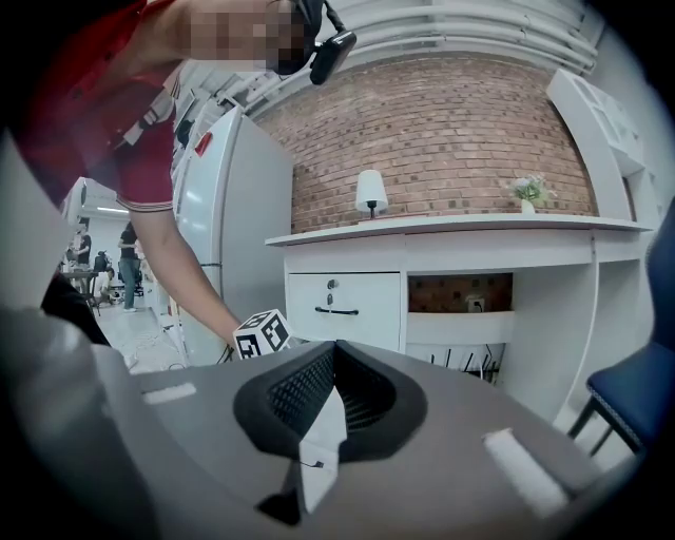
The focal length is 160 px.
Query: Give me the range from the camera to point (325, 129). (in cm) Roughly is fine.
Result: 101 centimetres.
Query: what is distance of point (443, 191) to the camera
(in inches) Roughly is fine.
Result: About 29 inches from the camera.
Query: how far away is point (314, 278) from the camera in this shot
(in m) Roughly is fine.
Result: I'd say 0.41 metres.
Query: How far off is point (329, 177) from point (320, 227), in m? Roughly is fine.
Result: Around 0.35 metres, point to point.
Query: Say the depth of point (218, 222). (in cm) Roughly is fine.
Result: Around 56 centimetres.
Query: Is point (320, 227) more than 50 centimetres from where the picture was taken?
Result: Yes
